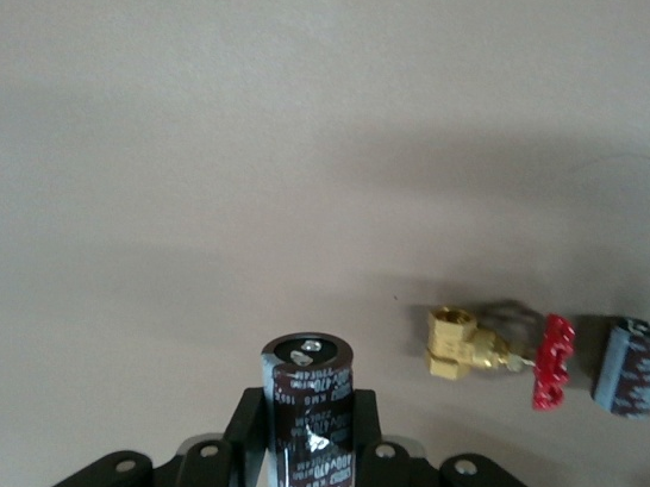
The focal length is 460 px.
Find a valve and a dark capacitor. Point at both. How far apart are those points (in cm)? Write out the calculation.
Valve: pixel (552, 361), depth ≈ 22.4 cm
Dark capacitor: pixel (306, 431), depth ≈ 14.5 cm
Difference across the image ≈ 11.5 cm
Depth difference = 22.4 − 14.5 = 7.9 cm
Straight-line distance = √(difference across the image² + depth difference²) = √(11.5² + 7.9²) = 14.0 cm
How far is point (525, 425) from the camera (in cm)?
28.5
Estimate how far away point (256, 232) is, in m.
0.277
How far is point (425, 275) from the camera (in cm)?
26.8
